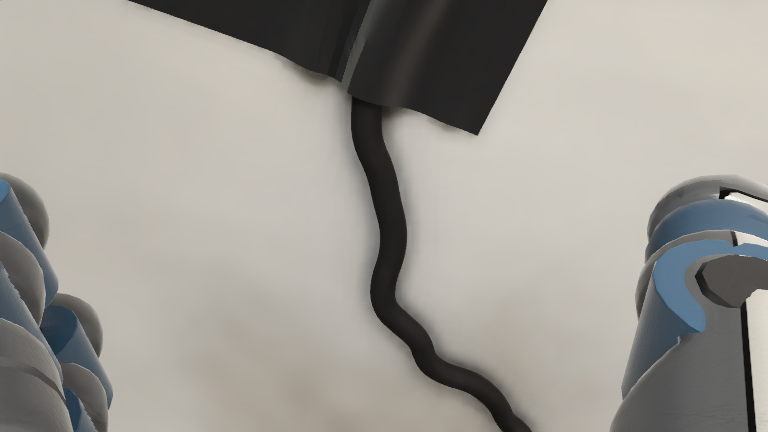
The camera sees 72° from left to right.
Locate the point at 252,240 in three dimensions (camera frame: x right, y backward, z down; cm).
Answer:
(-5.9, -23.8, 1.1)

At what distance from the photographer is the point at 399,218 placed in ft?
0.733

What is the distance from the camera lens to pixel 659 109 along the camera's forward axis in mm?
215

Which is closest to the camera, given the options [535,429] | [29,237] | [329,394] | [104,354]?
[29,237]

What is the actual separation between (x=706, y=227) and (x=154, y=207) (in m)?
0.204

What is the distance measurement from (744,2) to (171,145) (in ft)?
0.732

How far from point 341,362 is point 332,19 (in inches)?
7.00

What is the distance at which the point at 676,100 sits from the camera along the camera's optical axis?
0.699ft

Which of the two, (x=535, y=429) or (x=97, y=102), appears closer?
(x=97, y=102)

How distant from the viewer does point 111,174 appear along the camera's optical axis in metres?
0.216

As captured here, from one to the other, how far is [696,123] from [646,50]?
0.042m

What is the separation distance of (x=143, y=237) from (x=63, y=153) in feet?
0.153

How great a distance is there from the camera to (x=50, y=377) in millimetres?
64

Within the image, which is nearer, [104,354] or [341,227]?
[341,227]

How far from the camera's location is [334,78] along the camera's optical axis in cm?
20.0

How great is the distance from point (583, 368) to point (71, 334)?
26.8 centimetres

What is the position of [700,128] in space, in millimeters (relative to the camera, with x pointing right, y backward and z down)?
(132, -220, -36)

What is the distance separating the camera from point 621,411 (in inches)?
2.73

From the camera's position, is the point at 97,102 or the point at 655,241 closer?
the point at 655,241

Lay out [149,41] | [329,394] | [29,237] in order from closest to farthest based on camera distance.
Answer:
[29,237]
[149,41]
[329,394]

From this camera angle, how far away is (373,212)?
23.4 cm

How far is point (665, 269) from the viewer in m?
0.080

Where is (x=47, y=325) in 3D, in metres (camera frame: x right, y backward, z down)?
(-0.067, -0.105, 0.022)
